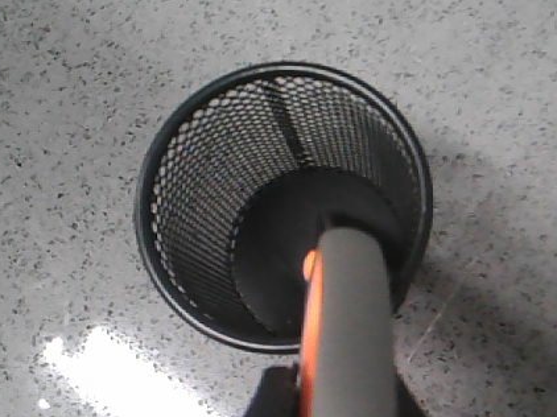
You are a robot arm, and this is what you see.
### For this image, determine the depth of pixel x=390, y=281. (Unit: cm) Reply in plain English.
Roughly 18.2 cm.

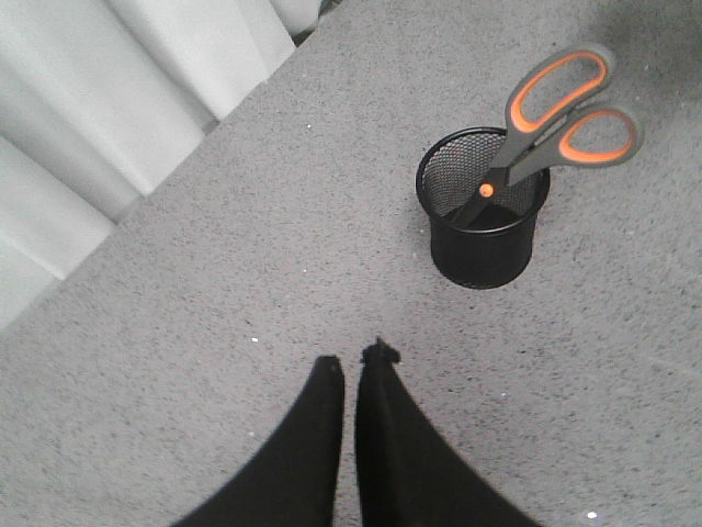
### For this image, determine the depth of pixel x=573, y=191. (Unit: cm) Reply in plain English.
Roughly 46.3 cm.

